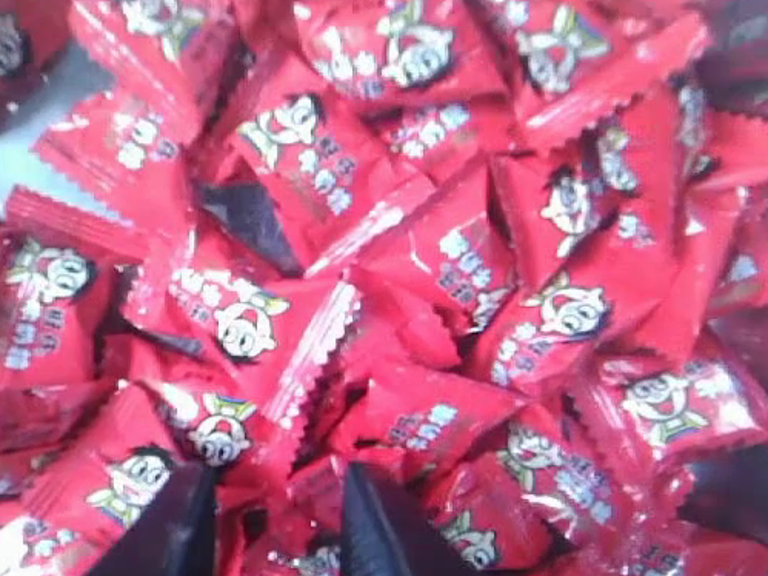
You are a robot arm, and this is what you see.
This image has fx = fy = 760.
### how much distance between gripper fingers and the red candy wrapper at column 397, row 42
7.9 cm

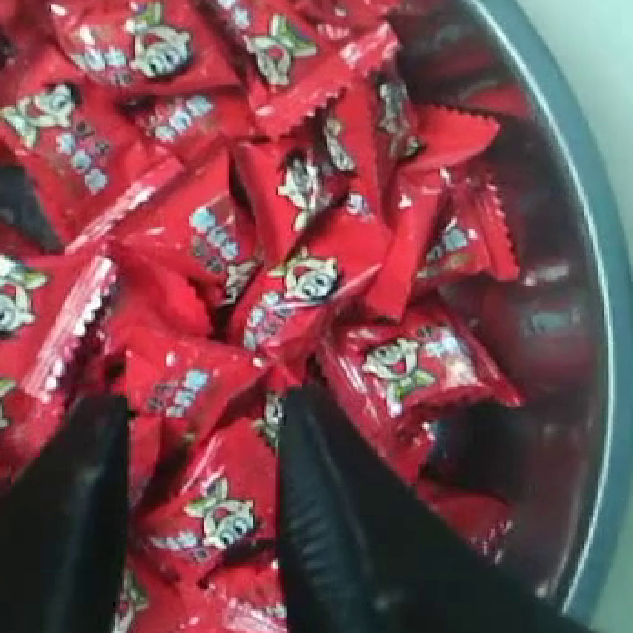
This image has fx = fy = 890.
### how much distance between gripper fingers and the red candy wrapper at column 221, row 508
6.9 cm

